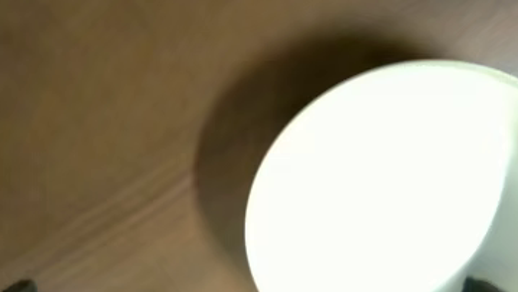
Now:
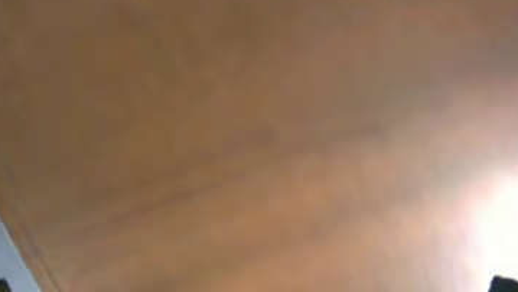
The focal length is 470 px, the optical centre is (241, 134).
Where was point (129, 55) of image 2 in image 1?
[18, 74]
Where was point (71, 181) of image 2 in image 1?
[0, 223]
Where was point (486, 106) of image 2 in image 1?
[444, 42]
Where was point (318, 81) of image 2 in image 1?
[237, 57]
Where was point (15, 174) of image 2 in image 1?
out of view
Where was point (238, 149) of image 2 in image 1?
[167, 153]
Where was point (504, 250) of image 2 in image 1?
[495, 204]
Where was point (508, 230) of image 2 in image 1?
[496, 181]
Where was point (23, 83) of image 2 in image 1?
out of view
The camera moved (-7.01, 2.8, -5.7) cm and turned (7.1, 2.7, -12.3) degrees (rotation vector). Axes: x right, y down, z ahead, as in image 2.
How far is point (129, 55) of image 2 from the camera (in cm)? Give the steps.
In image 1: (18, 74)
Lens distortion: small
Without the rotation = (18, 74) rotated by (-7.1, -2.7, 12.3) degrees = (6, 83)
Parallax in x = 6 - 129 = -123 px
Pixels from centre = 6 - 241 = -235 px
Depth = (focal length * move right - pixels from centre * move ahead) / parallax = (470 * (-7.01) - (-235) * (-5.7)) / (-123) = (-3294.7 - 1339.5) / (-123) = -4634.2 / (-123) = 37.7 cm
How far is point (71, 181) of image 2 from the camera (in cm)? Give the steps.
In image 1: (0, 223)
Lens distortion: small
Without the rotation = (0, 223) rotated by (-7.1, -2.7, 12.3) degrees = (-56, 228)
Parallax in x = -56 - 71 = -127 px
Pixels from centre = -56 - 241 = -297 px
Depth = (focal length * move right - pixels from centre * move ahead) / parallax = (470 * (-7.01) - (-297) * (-5.7)) / (-127) = (-3294.7 - 1692.9) / (-127) = -4987.6 / (-127) = 39.3 cm
